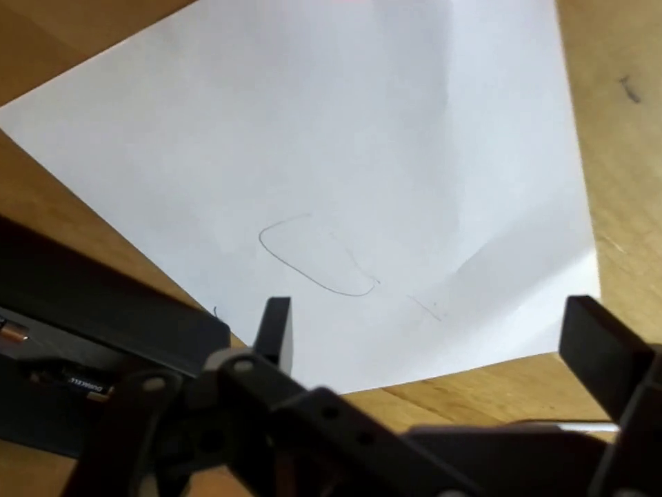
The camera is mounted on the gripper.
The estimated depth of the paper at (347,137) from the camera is 211 millimetres.
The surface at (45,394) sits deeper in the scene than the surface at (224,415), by 245 millimetres.
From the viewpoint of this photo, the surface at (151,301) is 283 millimetres away.
